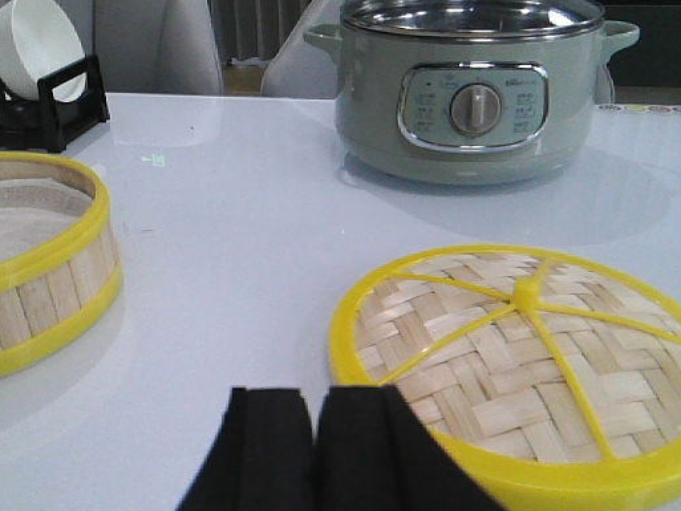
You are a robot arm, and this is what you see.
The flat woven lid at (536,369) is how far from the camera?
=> approx. 332 millimeters
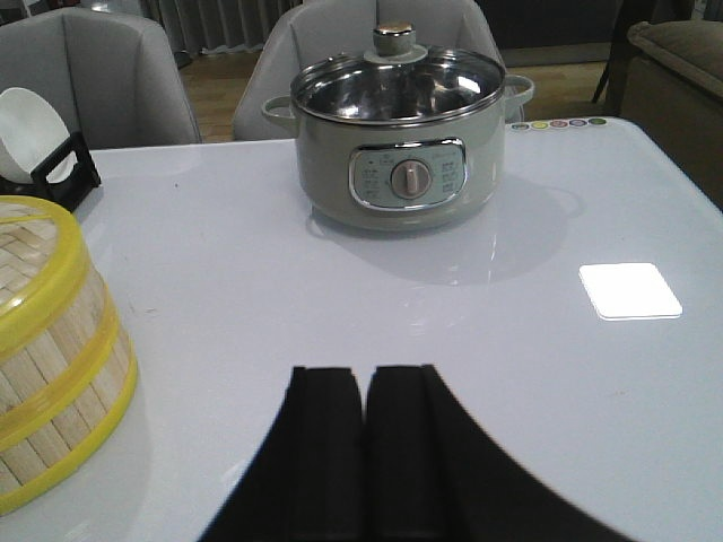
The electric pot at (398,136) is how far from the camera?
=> approx. 534 millimeters
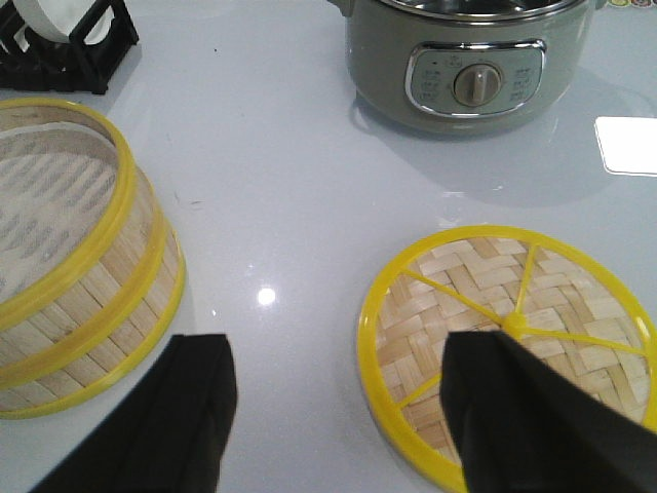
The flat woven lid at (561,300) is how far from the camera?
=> approx. 379 millimeters
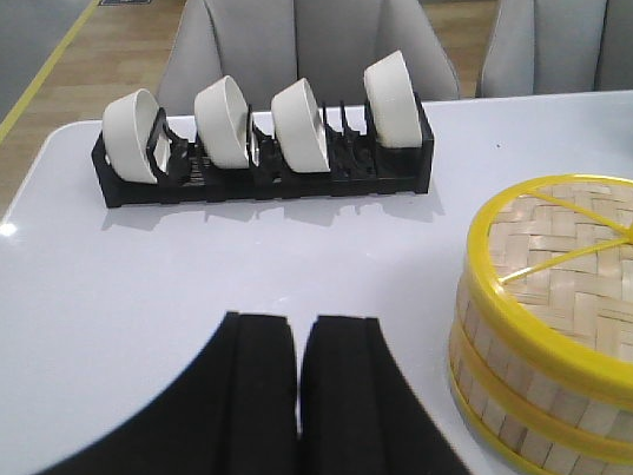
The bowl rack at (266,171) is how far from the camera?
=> approx. 711 millimeters
